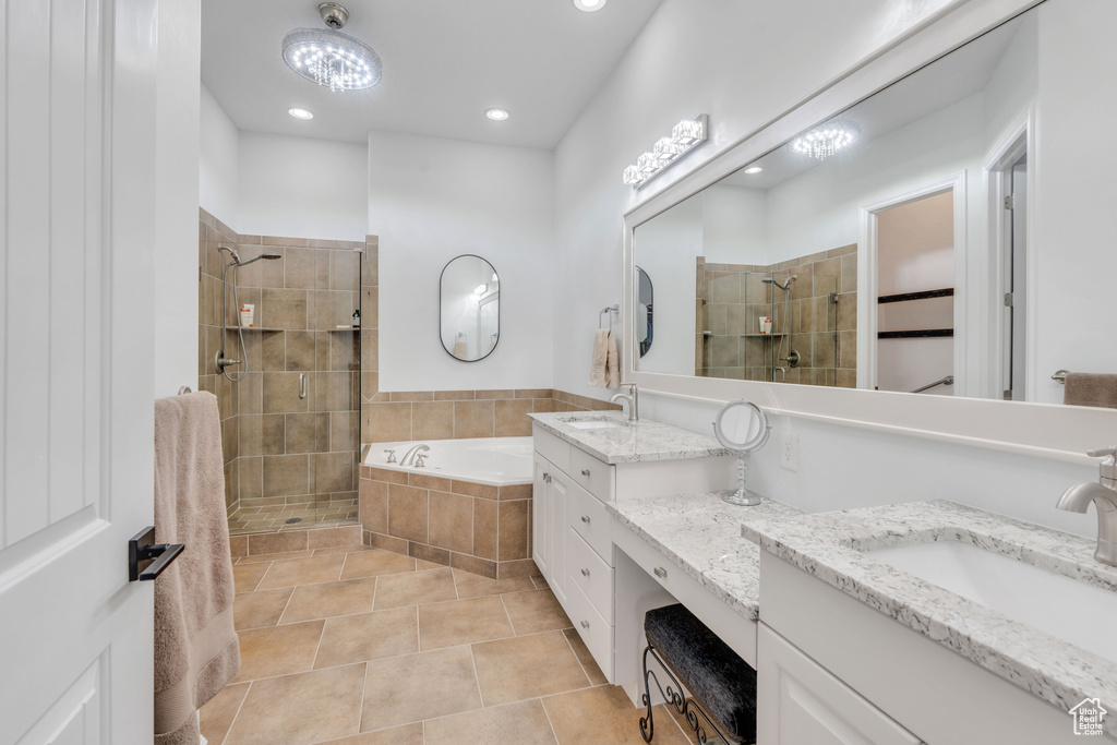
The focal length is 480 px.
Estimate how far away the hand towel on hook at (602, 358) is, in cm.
277.7
